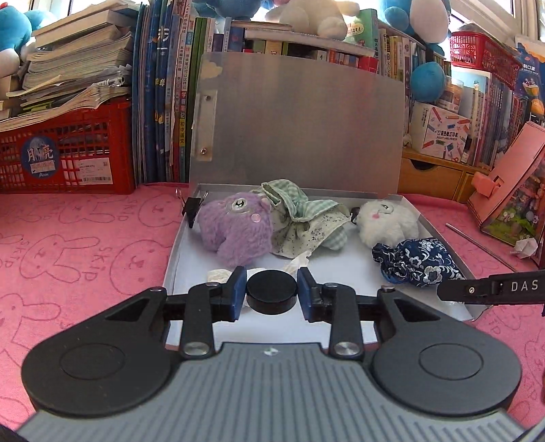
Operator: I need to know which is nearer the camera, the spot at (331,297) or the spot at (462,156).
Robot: The spot at (331,297)
